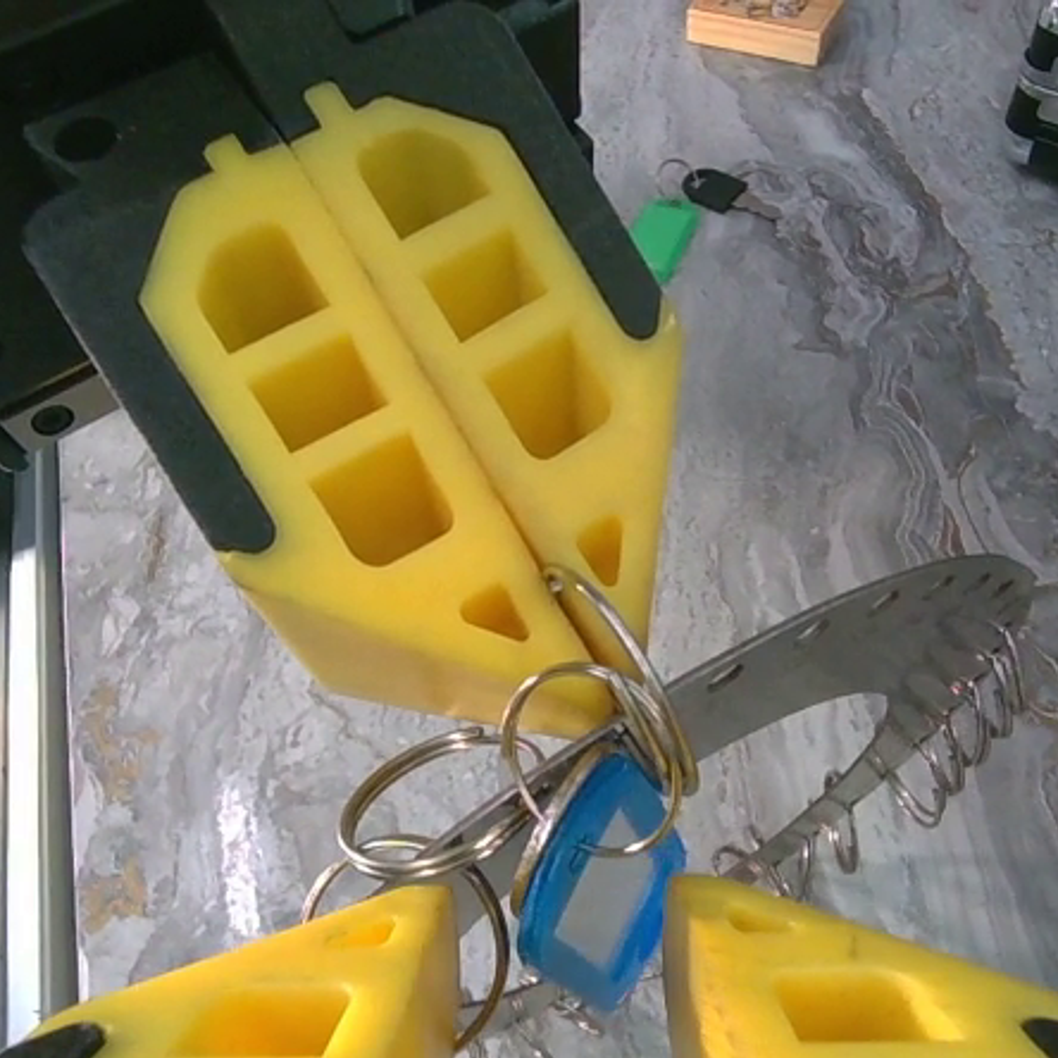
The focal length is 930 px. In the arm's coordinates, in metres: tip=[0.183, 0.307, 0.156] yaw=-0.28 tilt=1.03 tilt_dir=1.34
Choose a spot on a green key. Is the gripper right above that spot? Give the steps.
Green key: at (668, 234)
Spot straight below the gripper: (561, 925)
Offset right in the picture ≈ 0.032 m
Offset up in the picture ≈ 0.268 m
Picture right, in the arm's axes = (cos(yaw), sin(yaw)) = (cos(-0.28), sin(-0.28)) = (0.961, -0.276)
Picture up, in the arm's axes = (-sin(yaw), cos(yaw)) = (0.276, 0.961)
Move = offset right × picture right + offset up × picture up = 0.032 × (0.961, -0.276) + 0.268 × (0.276, 0.961) = (0.105, 0.249) m
New position = tip + move = (0.183, 0.307) + (0.105, 0.249) = (0.288, 0.556) m
Length of the move = √(0.105² + 0.249²) = 0.270 m
Lined up (within 0.02 m)? 0.270 ≥ 0.02, so no
